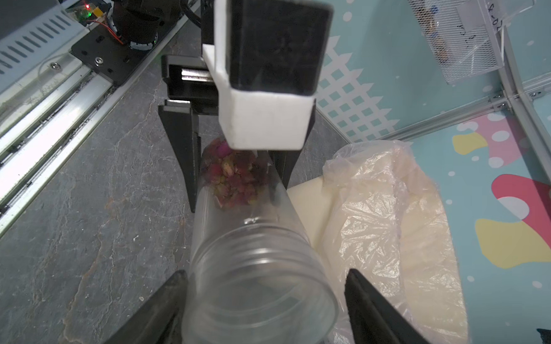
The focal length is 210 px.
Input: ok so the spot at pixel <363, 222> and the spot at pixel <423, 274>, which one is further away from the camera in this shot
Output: the spot at pixel <423, 274>
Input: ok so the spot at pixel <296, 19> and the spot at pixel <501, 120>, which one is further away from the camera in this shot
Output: the spot at pixel <501, 120>
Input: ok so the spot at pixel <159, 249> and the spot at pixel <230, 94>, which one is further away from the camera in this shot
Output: the spot at pixel <159, 249>
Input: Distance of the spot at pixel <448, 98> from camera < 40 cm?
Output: no
